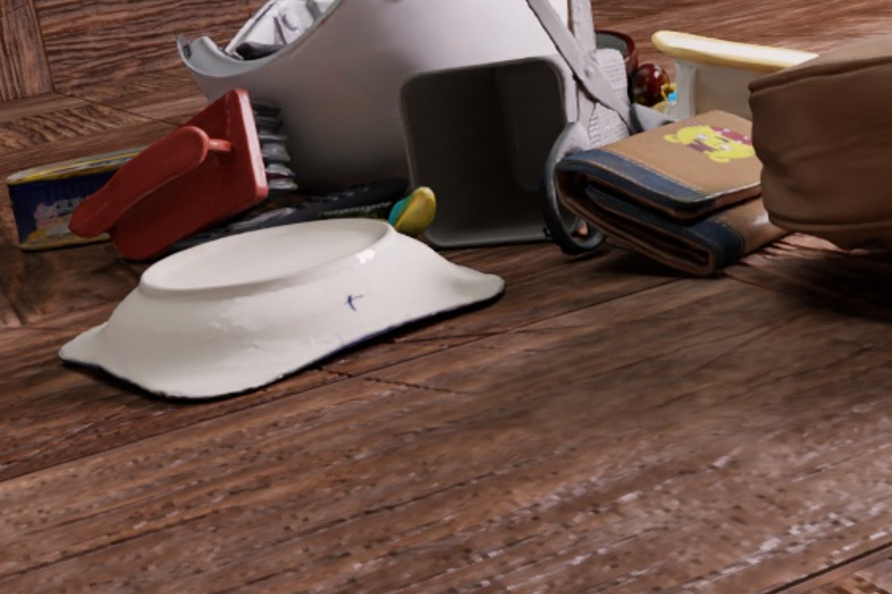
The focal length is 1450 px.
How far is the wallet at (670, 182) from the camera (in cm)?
64.7
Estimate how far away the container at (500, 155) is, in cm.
76.2
